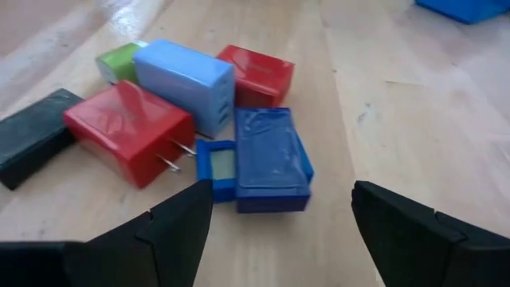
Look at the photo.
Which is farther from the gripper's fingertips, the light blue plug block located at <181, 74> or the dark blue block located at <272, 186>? The light blue plug block
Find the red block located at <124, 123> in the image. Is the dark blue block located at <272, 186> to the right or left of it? Right
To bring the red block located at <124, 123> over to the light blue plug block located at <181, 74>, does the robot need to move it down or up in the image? Up
